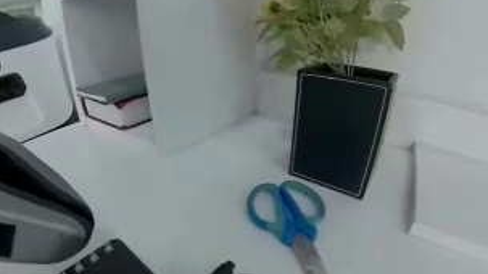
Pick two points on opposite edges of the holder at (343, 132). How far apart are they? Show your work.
True span ≈ 8.7 cm
Edges: (293, 115), (382, 138)
Span in the image = √((382 − 293)² + (138 − 115)²) = 92 px
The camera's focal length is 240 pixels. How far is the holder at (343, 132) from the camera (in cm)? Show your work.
Distance from the camera = focal length × true span / span in the image = 240 × 8.7 / 92 = 22.7 cm
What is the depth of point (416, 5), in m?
0.258
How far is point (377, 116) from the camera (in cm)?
19.0
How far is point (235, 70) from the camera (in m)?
0.388
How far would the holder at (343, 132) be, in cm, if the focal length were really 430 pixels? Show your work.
Distance from the camera = focal length × true span / span in the image = 430 × 8.7 / 92 = 40.7 cm
